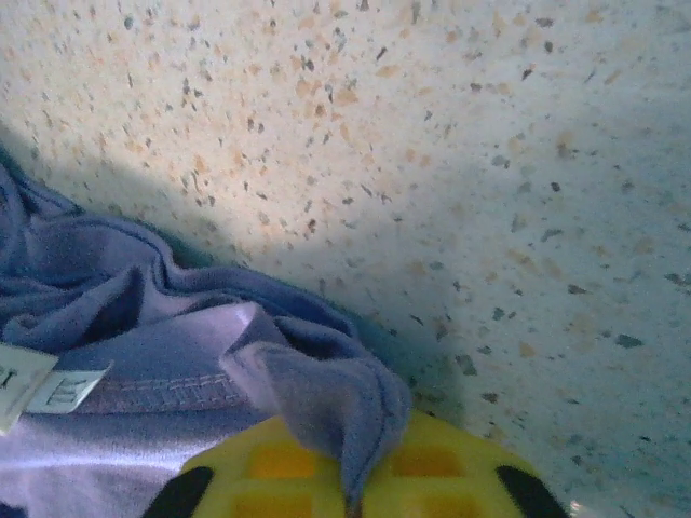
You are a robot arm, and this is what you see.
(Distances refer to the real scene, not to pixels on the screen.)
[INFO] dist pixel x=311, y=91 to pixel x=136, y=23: 0.059 meters.
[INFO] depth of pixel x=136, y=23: 0.111 meters.
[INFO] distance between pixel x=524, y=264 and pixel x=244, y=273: 0.065 meters.
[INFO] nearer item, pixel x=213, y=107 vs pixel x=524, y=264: Pixel x=524, y=264.
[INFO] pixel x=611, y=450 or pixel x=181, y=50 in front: Pixel x=611, y=450.
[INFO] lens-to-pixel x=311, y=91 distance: 0.090 meters.
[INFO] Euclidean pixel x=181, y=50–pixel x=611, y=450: 0.128 meters.
